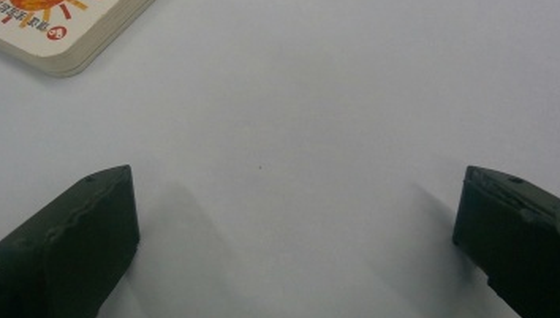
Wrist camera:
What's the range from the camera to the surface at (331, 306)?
Approx. 90 millimetres
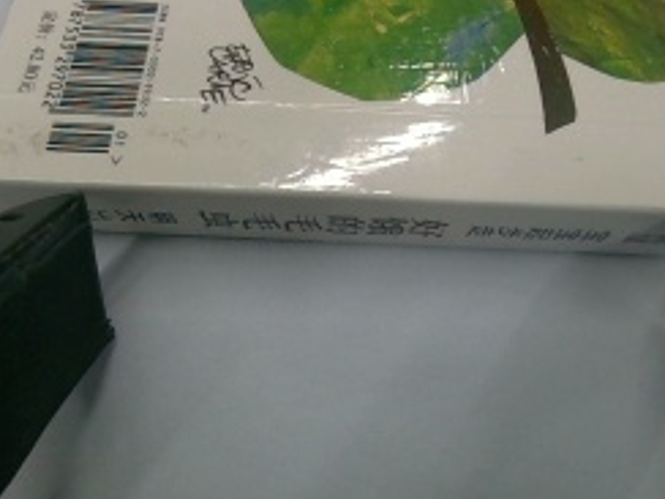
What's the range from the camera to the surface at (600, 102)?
Approx. 84 millimetres
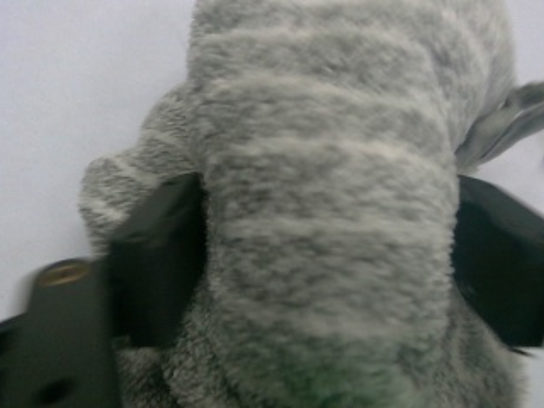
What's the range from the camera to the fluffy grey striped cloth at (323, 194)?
Approx. 69 millimetres
